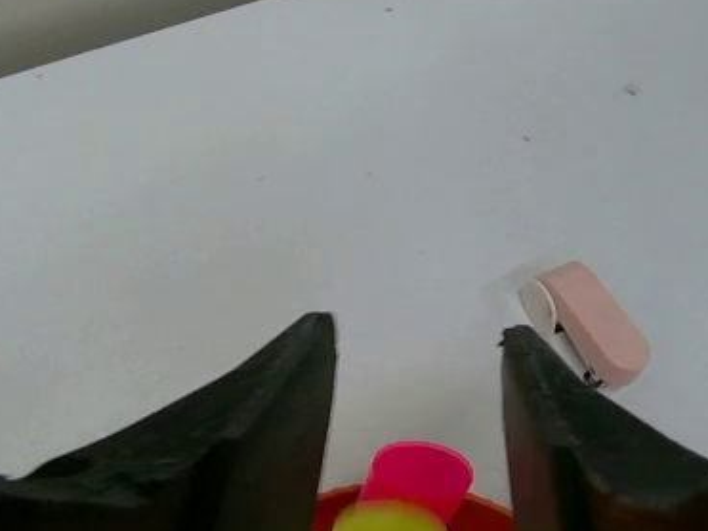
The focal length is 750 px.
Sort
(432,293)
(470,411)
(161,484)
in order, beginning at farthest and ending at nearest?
(432,293) → (470,411) → (161,484)

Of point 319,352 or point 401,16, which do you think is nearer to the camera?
point 319,352

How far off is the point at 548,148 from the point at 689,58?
13.2cm

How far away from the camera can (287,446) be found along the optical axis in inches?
4.28

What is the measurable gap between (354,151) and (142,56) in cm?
12.1

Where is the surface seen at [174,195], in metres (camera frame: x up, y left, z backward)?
(0.033, 0.084, -0.366)

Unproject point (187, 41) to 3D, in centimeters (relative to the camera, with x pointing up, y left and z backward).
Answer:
(11.9, 8.7, -40.9)

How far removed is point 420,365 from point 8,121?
8.95 inches

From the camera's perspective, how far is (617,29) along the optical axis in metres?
0.454

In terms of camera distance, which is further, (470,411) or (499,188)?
(499,188)

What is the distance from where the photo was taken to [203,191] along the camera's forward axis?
1.209 feet

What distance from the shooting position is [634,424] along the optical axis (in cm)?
9.0

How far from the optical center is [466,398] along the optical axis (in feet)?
1.098

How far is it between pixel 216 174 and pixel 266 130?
0.036 m

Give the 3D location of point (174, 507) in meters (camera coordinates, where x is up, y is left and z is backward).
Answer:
(-0.021, 0.015, -0.067)

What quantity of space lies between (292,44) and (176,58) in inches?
2.43

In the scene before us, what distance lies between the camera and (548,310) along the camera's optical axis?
33.7 centimetres

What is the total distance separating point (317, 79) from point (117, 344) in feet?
0.570

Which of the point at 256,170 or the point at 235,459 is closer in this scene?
the point at 235,459

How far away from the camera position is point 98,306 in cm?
33.8

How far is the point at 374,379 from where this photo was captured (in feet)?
1.098

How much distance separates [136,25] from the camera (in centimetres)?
42.2

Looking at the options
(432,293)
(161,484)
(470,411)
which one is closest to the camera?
(161,484)
